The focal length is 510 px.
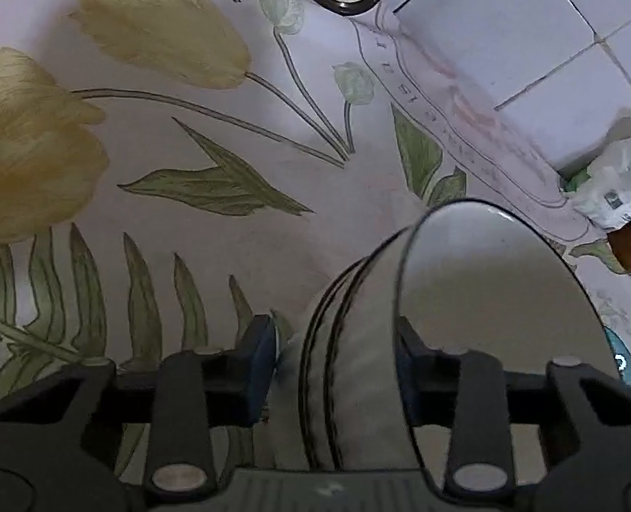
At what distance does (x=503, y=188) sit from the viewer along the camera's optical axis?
1.326 feet

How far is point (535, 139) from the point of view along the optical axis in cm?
50.0

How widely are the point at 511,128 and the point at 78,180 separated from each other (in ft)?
1.424

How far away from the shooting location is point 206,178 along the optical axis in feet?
0.695

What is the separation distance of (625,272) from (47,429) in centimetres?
66.7

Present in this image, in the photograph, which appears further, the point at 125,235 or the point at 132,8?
the point at 132,8

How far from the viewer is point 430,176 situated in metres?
0.329

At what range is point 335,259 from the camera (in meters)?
0.242

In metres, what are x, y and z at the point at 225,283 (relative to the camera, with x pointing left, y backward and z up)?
(0.035, -0.198, -0.011)

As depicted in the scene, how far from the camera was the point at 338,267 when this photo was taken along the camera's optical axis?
0.793 ft

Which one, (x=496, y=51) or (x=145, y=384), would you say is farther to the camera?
(x=496, y=51)

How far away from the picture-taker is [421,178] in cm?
32.3

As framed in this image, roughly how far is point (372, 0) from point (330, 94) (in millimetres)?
94

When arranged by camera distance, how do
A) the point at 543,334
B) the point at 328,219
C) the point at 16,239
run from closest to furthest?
the point at 16,239
the point at 543,334
the point at 328,219

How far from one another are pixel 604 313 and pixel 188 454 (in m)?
0.504

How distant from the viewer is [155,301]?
0.577 ft

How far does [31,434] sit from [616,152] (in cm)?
56.5

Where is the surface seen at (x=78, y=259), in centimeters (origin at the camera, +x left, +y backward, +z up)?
(8.1, -16.2, -0.2)

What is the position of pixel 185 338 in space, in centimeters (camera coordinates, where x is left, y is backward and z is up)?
(4.6, -17.8, -3.0)

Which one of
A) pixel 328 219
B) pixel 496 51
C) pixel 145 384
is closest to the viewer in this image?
pixel 145 384

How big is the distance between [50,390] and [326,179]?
7.76 inches

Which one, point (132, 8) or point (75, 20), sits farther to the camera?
point (132, 8)

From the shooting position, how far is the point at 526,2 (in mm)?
368
